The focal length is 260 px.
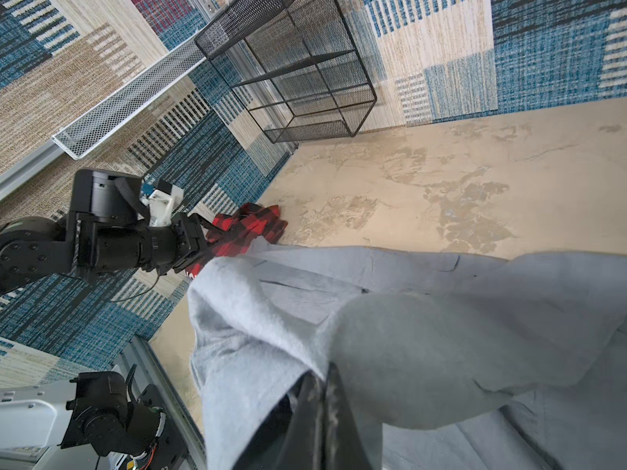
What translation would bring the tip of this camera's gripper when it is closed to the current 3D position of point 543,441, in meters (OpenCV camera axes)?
(0.197, 0.117, 0.128)

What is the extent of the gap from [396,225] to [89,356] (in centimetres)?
77.8

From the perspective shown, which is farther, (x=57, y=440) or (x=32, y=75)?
(x=32, y=75)

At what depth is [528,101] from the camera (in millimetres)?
482

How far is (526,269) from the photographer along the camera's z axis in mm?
307

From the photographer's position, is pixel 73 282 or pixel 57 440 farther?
pixel 73 282

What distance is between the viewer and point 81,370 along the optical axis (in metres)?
0.656

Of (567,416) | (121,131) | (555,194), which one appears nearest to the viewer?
(567,416)

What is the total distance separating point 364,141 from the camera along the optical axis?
0.701m

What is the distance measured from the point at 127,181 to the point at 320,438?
36.6 centimetres

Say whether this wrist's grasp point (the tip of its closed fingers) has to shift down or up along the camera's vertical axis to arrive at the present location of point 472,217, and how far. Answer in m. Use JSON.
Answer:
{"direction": "up", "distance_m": 0.074}

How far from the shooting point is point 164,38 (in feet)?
2.221

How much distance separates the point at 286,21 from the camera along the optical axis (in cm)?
63.1

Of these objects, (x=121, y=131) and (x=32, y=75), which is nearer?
(x=32, y=75)

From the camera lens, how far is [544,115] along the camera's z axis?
0.439 meters

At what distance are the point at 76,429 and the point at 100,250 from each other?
0.235 meters

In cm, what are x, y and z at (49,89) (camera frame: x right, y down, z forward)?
(-53.9, -28.0, 55.5)

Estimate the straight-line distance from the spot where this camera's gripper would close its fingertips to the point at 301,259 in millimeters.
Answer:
427

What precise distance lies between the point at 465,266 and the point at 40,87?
0.842 metres

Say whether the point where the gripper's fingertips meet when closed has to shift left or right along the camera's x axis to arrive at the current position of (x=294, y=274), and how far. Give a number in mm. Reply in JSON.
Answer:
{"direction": "left", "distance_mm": 38}

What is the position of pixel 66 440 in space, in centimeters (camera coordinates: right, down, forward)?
(-32.5, 25.4, 36.1)

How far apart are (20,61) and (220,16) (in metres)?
0.393

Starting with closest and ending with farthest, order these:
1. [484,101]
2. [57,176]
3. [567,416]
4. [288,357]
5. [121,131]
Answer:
[288,357] → [567,416] → [484,101] → [57,176] → [121,131]

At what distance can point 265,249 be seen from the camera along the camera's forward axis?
23.21 inches

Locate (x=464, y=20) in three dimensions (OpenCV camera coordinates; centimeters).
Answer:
(26.7, -35.3, 45.1)

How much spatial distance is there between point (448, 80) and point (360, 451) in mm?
646

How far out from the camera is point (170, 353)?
592 millimetres
